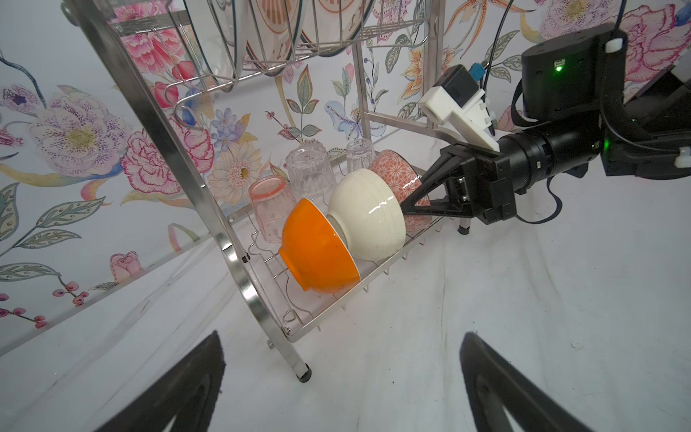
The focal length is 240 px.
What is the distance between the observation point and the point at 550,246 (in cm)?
34.8

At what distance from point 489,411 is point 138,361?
0.431 meters

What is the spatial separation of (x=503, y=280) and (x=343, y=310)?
0.216 meters

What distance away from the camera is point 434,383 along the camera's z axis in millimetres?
253

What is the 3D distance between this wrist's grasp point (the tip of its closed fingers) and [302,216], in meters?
0.178

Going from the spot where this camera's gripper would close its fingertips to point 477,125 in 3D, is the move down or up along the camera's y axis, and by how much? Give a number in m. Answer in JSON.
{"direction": "up", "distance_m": 0.130}

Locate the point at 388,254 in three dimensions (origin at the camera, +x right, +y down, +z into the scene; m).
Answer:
(0.055, 0.050, 0.289)

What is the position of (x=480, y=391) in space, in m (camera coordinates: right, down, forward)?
(0.047, 0.058, 0.083)

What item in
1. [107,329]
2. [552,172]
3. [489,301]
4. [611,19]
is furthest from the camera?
[611,19]

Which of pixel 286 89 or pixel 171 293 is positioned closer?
pixel 171 293

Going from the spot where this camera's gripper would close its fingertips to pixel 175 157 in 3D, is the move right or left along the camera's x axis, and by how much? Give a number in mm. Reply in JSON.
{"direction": "left", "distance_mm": 125}

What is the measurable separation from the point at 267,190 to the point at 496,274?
0.337m

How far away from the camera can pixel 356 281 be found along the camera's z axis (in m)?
0.260

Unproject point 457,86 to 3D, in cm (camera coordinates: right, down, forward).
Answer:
(11.2, -11.2, 23.5)

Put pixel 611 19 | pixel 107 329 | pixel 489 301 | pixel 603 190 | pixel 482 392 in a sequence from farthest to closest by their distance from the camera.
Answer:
pixel 611 19, pixel 603 190, pixel 107 329, pixel 489 301, pixel 482 392

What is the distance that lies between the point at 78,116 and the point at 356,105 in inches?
22.63

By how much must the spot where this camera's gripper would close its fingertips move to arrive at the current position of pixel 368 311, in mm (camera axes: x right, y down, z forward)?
(37, 76, 232)

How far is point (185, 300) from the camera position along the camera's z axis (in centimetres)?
39.5

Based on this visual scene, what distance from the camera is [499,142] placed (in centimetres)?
26.4

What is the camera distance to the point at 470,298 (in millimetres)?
312

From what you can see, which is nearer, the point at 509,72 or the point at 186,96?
the point at 186,96

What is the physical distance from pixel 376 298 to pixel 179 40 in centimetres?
51.5

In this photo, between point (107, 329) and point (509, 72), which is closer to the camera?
point (107, 329)

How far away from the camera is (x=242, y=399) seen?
0.900ft

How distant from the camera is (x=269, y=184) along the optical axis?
1.186 ft

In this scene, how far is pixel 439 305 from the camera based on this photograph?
31.3 cm

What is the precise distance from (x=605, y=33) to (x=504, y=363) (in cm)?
27.5
